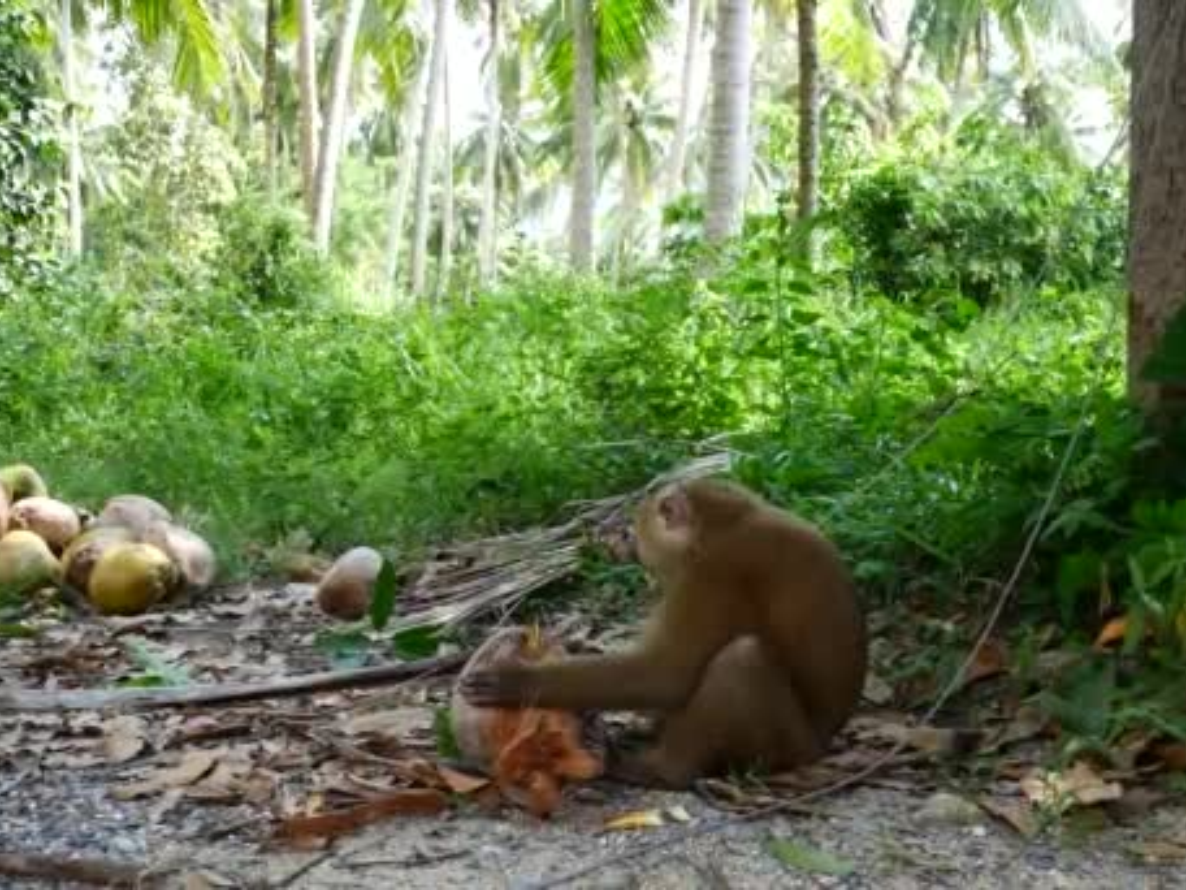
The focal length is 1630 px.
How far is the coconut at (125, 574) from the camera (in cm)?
547.7
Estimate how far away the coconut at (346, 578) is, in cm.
520.3
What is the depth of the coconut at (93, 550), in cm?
562.1
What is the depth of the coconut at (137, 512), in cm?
591.8
